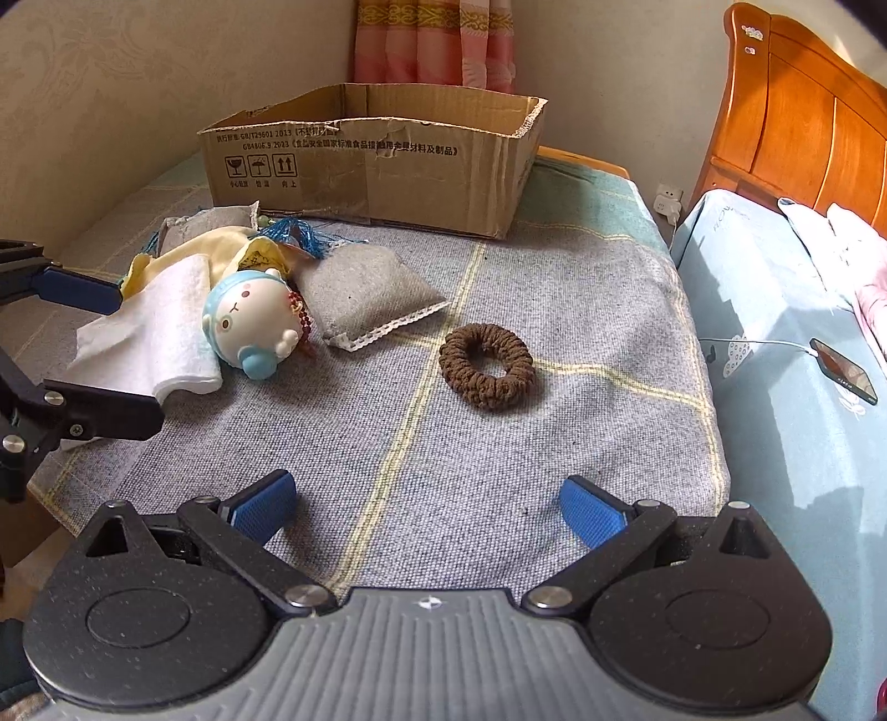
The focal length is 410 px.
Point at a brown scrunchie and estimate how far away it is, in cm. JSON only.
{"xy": [485, 391], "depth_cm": 16.8}
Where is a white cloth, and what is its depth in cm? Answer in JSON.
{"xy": [149, 349], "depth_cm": 17.7}
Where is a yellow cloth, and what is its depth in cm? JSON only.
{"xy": [229, 249], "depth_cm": 21.1}
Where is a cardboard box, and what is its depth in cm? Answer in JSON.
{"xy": [426, 156], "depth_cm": 23.0}
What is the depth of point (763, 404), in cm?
48.1
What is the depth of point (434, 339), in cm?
20.8
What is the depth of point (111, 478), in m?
0.141
